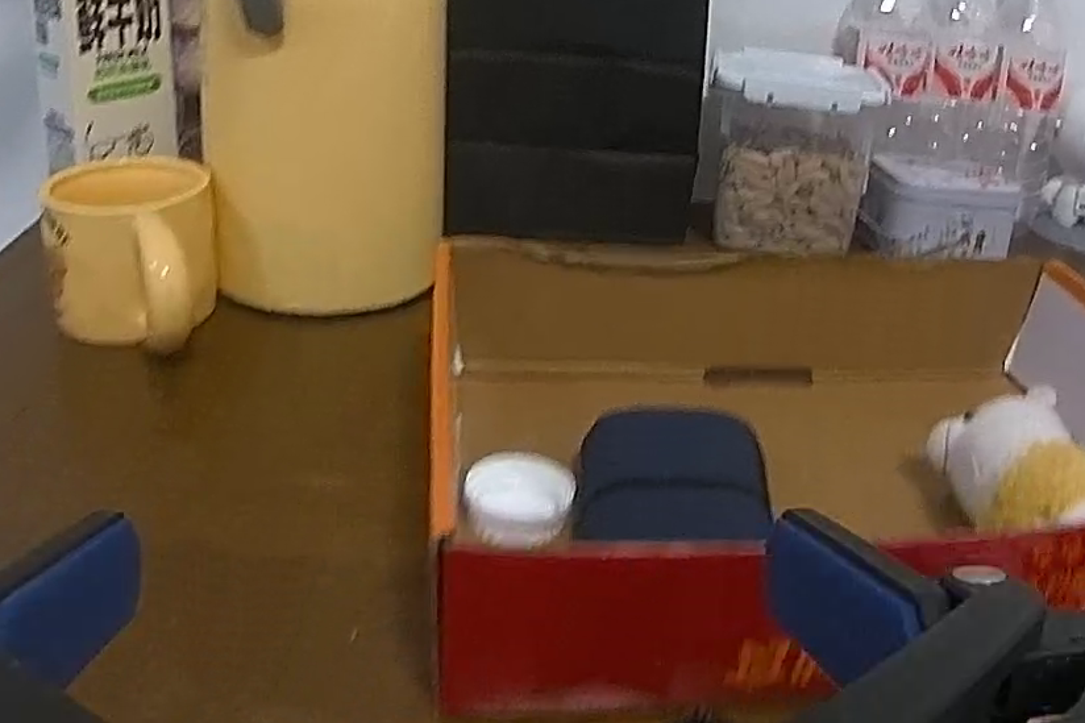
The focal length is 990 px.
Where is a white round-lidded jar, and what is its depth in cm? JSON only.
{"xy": [522, 497], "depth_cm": 35.8}
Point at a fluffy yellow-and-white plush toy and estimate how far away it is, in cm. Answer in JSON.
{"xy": [1055, 464], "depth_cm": 30.0}
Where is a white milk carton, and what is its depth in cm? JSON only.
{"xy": [103, 42], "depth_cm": 56.4}
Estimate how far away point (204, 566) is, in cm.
33.9
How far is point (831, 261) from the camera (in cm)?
45.7
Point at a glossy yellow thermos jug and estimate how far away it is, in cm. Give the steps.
Pixel: (324, 55)
Edges: (202, 26), (447, 26)
Size in the image = 447 - 202 = 245 px
True size ≈ 13.2 cm
Distance = focal length × true size / size in the image = 990 × 13.2 / 245 = 53.3 cm
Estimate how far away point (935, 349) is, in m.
0.475
